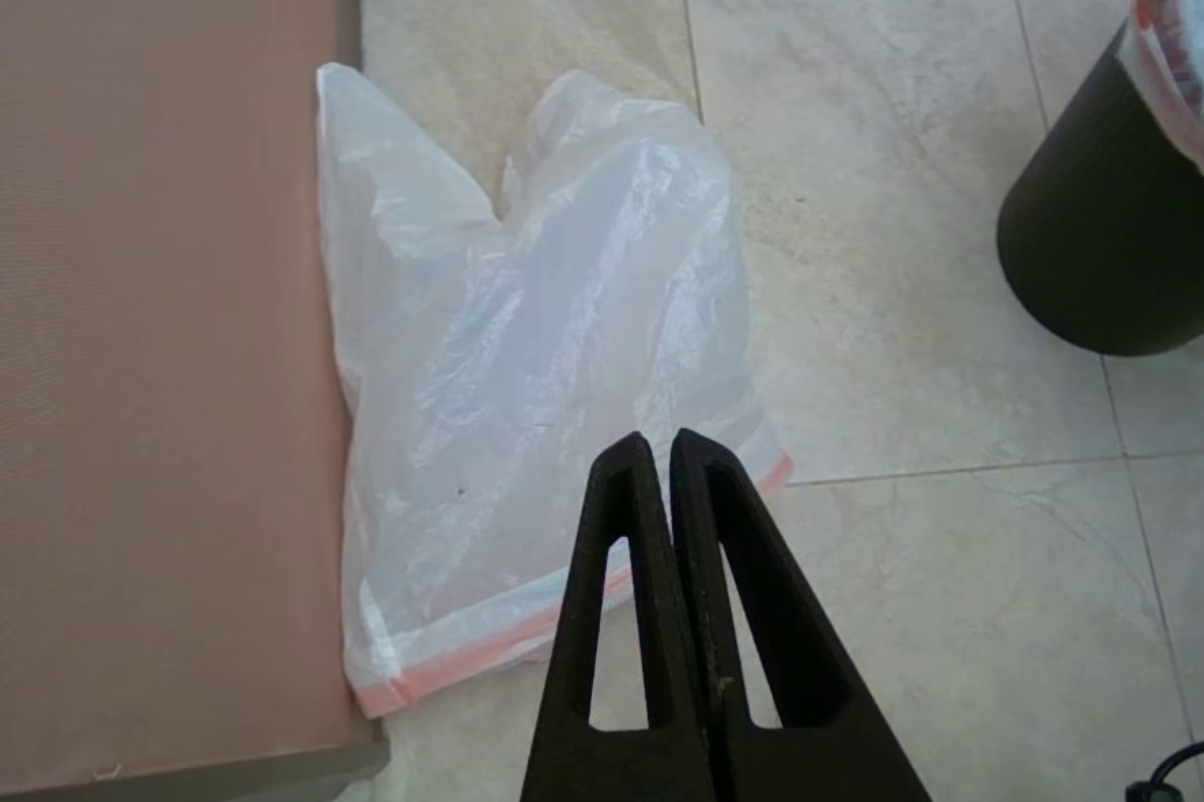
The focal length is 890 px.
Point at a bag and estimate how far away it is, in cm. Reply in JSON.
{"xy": [543, 324], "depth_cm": 58.4}
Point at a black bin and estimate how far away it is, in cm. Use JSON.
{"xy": [1142, 256], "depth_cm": 59.3}
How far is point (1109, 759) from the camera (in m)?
0.659
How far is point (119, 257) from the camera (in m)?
0.342
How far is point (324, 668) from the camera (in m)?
0.536
